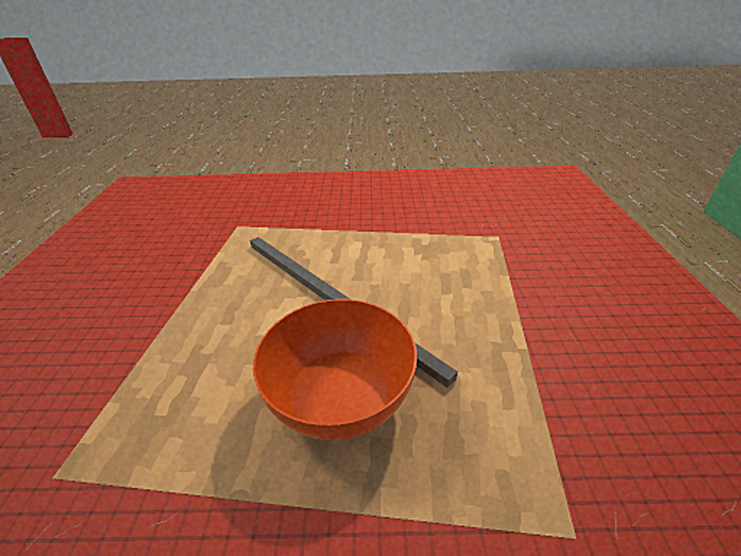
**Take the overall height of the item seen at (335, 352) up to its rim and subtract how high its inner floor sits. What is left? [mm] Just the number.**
35

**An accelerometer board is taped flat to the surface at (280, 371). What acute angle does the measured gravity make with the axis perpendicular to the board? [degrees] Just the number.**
57

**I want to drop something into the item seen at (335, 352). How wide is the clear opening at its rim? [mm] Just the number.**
92

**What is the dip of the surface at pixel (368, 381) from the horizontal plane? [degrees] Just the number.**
0

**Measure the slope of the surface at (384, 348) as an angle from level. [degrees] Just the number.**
57

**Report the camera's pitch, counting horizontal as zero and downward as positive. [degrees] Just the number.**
38

